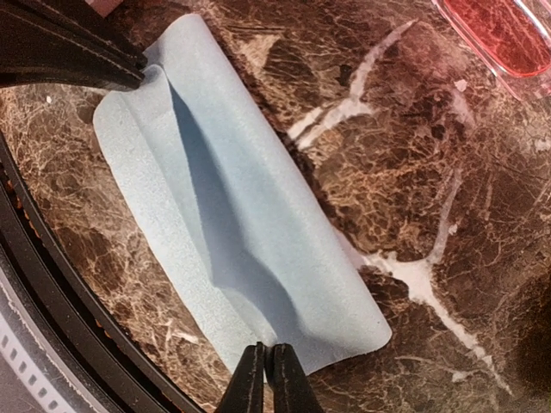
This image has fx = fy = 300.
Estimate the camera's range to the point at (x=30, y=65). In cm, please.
5.1 centimeters
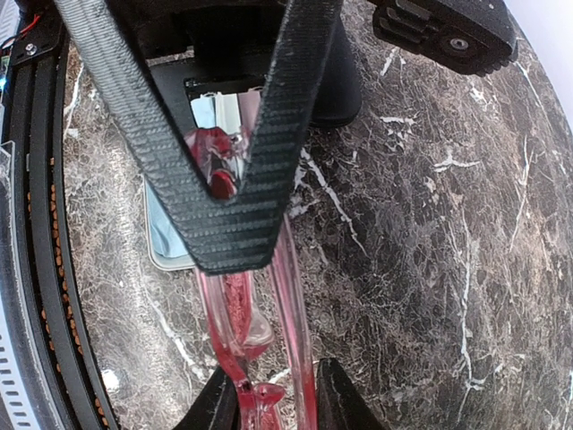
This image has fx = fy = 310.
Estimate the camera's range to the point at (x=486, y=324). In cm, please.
25.7 centimeters
